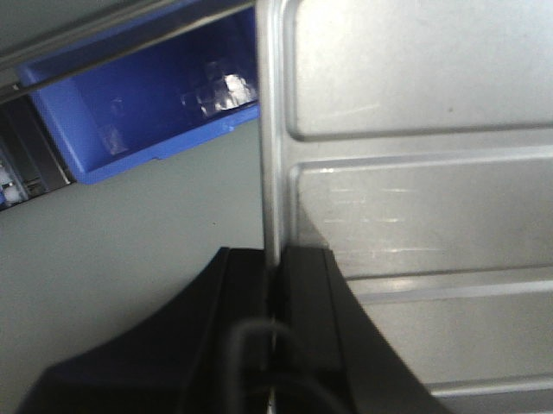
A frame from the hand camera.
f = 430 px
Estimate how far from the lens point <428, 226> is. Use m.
0.127 m

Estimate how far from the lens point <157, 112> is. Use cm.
77.9 cm

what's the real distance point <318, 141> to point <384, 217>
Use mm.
32 mm

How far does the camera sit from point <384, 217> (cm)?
12.5 cm

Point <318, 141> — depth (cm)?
11.2 cm

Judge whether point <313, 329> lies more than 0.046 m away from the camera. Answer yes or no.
yes

